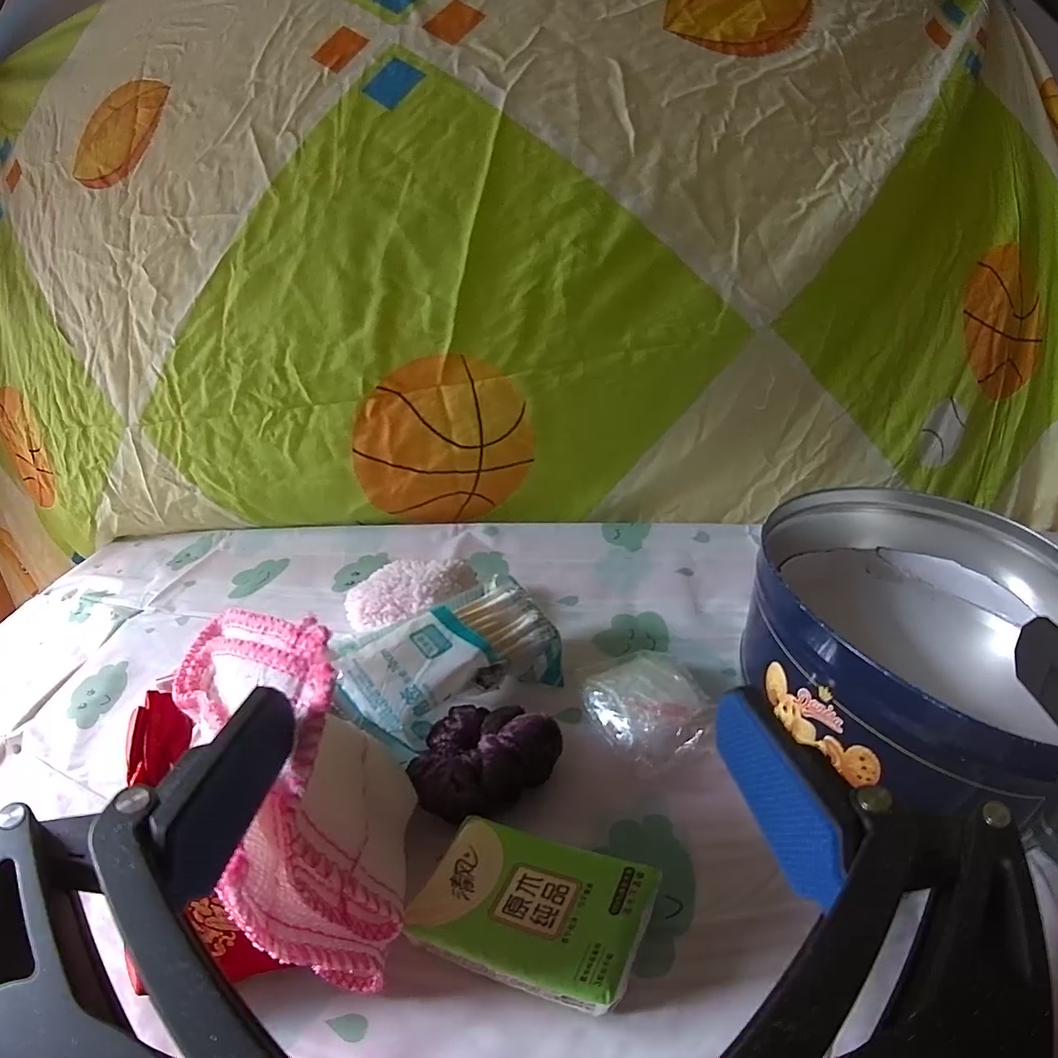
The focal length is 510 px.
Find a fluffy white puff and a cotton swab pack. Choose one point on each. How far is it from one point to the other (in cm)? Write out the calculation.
Fluffy white puff: at (401, 593), depth ~ 28.5 cm
Cotton swab pack: at (460, 652), depth ~ 22.4 cm
Difference across the image ~ 4.3 cm
Depth difference = 28.5 - 22.4 = 6.1 cm
Total distance = sqrt(difference across the image**2 + depth difference**2) = sqrt(4.3**2 + 6.1**2) = 7.5 cm
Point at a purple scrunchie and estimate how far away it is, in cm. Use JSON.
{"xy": [484, 755], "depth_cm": 18.0}
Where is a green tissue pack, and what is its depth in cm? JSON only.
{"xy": [538, 913], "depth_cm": 12.0}
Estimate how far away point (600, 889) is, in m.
0.126
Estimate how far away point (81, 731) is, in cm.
21.5
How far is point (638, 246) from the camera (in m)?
0.299
